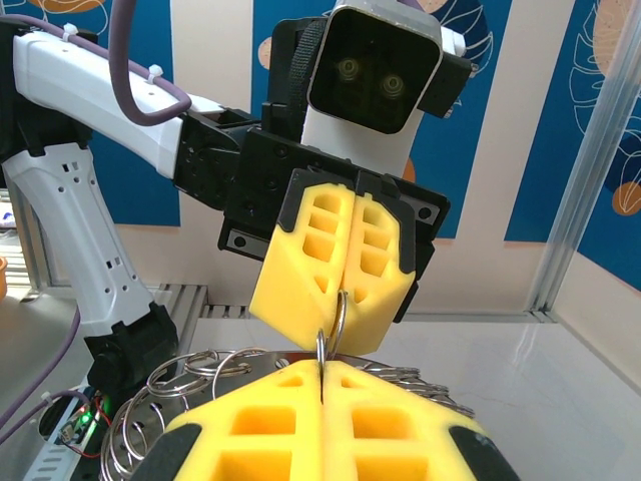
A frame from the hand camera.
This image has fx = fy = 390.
[request] distance camera the point at column 310, row 32
Use m.
[reply] The z-distance from the camera to the point at column 310, row 32 is 0.215 m.
[request] Work out how far the point at column 296, row 258 is from the camera's viewpoint. Use m.
[reply] The point at column 296, row 258 lies at roughly 0.120 m from the camera.
[request] For the log: distance between the point at column 310, row 32 and the point at column 364, row 348? Use m.
[reply] The vector from the point at column 310, row 32 to the point at column 364, row 348 has a length of 0.175 m.
